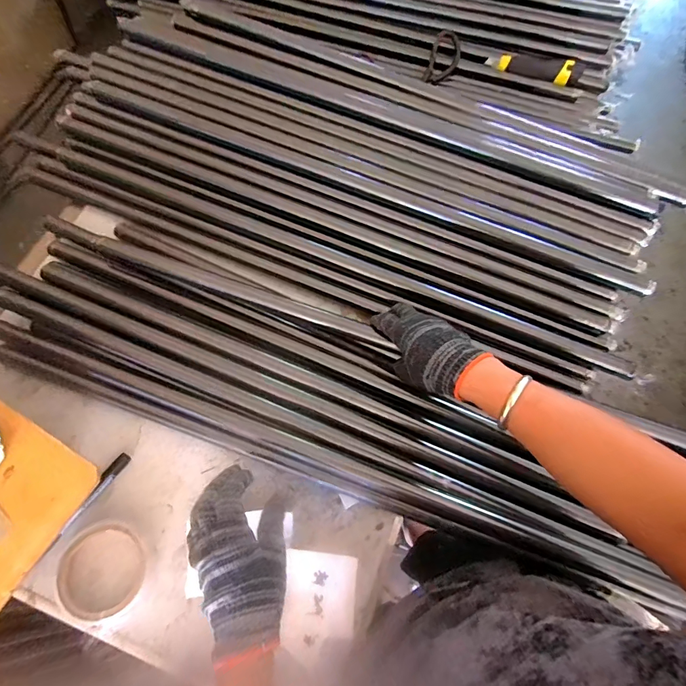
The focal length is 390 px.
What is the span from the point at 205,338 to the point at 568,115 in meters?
0.71

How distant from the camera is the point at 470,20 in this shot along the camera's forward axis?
0.69 m

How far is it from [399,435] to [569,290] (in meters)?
0.31

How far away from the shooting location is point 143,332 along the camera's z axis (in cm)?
48.3

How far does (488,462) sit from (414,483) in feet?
0.30

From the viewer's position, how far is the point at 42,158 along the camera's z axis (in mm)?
586

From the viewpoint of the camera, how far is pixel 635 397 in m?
1.34

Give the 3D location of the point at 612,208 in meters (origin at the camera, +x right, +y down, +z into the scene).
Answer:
(0.377, -0.188, 0.549)

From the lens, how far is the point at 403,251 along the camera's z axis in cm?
55.3

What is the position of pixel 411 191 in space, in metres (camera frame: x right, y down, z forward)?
(0.100, -0.222, 0.573)

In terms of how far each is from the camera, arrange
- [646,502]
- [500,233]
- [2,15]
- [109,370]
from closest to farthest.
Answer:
[646,502], [109,370], [500,233], [2,15]

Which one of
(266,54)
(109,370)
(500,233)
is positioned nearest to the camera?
(109,370)

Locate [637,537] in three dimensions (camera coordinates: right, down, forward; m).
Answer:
(0.227, 0.150, 0.303)

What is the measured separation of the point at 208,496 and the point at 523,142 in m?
0.63

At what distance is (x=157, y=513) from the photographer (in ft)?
1.48

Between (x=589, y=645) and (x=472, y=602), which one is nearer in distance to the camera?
(x=589, y=645)

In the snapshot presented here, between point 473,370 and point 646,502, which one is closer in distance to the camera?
point 646,502

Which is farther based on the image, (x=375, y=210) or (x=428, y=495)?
(x=375, y=210)

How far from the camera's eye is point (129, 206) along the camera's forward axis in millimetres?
567

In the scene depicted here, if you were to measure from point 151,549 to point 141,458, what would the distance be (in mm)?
101

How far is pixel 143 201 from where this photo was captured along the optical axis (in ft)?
1.88

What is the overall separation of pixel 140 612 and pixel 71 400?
25.7cm

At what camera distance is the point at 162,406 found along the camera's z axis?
1.536 feet
